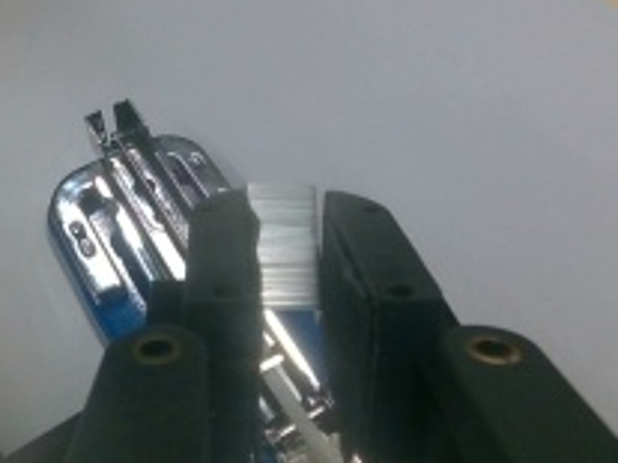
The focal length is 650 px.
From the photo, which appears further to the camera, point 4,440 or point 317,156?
point 317,156

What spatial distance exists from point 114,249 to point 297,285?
10.2 cm

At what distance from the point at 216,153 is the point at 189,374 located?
6.70 inches

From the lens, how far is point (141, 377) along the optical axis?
65mm

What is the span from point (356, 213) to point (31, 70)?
20.0 centimetres

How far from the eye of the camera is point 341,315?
0.087 metres

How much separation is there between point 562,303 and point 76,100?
18.3cm

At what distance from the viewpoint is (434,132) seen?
24.2 centimetres

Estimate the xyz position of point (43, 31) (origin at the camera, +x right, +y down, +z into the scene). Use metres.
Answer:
(-0.113, -0.085, 0.261)

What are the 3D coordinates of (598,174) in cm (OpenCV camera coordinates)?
(9.8, -2.0, 23.6)

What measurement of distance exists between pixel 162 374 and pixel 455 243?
0.162m

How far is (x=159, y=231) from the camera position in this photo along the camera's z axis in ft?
0.578

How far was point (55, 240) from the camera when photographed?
0.636 feet

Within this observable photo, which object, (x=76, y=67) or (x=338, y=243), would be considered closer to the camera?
(x=338, y=243)

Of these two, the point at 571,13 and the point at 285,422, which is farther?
the point at 571,13

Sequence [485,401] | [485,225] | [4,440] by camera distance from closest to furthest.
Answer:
[485,401] < [4,440] < [485,225]

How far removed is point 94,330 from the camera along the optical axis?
0.184m

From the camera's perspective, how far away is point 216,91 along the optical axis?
9.74 inches

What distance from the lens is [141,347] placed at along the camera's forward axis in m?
0.070

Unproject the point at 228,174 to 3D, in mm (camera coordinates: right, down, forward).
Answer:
(-28, -20, 224)

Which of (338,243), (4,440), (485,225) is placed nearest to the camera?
(338,243)

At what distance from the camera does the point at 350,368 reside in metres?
0.083

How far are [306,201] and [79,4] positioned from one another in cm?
21.6
